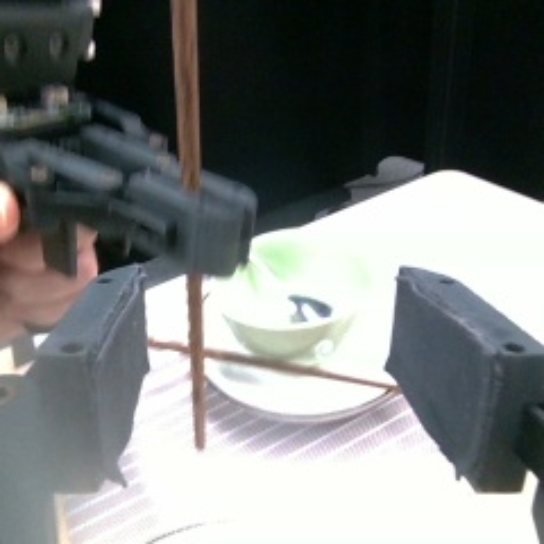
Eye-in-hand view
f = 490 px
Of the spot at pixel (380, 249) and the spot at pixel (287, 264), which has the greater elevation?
The spot at pixel (287, 264)
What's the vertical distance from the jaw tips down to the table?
Roughly 21.2cm
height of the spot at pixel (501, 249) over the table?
Roughly 0.0cm
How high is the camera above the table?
Roughly 28.0cm
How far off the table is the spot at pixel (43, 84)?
Roughly 24.6cm
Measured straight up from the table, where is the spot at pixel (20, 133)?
Roughly 23.5cm
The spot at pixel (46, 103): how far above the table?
Roughly 24.0cm
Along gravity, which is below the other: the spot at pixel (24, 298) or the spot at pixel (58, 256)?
The spot at pixel (24, 298)
